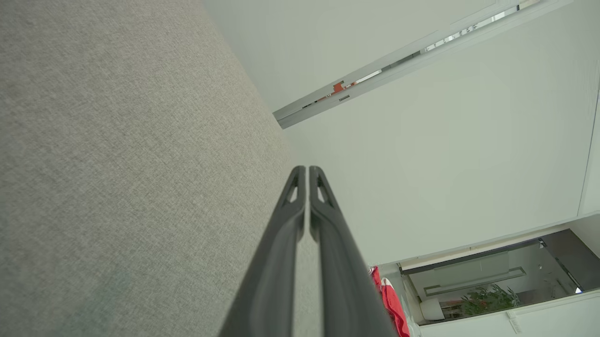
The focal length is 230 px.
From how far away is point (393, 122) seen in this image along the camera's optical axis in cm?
78.6

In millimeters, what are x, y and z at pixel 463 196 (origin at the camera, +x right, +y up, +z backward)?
(690, -153, -939)

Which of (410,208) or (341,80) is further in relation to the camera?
(410,208)

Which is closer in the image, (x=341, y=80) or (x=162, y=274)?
(x=162, y=274)

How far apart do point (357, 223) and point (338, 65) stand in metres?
0.717

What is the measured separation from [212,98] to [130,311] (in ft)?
0.742

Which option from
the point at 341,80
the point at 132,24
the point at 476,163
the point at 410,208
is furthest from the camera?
the point at 410,208

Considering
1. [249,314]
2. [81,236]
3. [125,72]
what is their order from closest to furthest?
[249,314]
[81,236]
[125,72]

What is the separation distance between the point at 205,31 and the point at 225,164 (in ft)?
0.732

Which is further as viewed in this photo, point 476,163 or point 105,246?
point 476,163

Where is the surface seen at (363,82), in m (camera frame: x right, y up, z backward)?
(0.203, 0.247, -0.719)

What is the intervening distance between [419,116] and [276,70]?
1.628ft

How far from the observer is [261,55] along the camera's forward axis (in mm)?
699

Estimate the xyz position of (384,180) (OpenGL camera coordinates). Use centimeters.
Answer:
(34.6, -8.3, -92.8)

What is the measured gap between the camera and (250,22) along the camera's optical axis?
0.650 meters

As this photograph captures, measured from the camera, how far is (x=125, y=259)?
14.6 centimetres

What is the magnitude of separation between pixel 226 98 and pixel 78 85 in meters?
0.171

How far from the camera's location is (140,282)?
0.149 metres

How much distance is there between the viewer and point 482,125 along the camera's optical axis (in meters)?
0.763

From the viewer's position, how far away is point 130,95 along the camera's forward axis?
18.7 cm

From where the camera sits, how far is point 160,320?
0.500 feet

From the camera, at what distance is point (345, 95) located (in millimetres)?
746

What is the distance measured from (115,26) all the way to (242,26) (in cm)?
53.3
